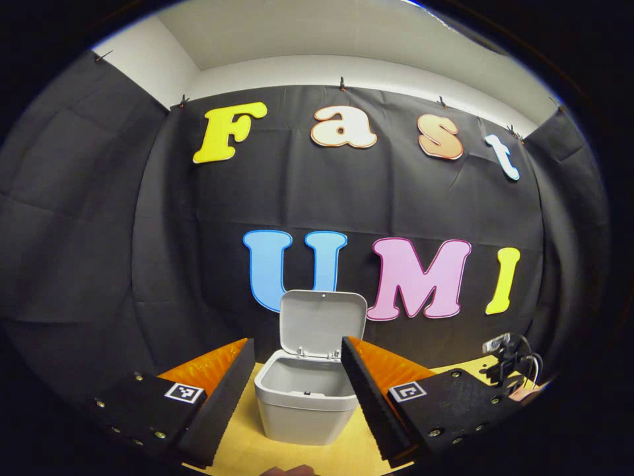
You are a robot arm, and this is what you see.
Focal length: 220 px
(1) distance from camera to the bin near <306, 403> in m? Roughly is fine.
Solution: 0.26
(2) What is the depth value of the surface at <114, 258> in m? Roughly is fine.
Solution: 0.49
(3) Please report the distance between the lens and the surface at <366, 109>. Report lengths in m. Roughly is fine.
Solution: 0.69
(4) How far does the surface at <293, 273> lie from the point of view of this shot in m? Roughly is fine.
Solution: 0.67
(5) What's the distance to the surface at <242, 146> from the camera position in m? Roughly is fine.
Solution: 0.70
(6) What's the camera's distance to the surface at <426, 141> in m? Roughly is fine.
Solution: 0.66
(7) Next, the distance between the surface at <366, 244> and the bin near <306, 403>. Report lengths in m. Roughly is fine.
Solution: 0.52
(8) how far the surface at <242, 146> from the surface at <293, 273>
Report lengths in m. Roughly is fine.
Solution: 0.57
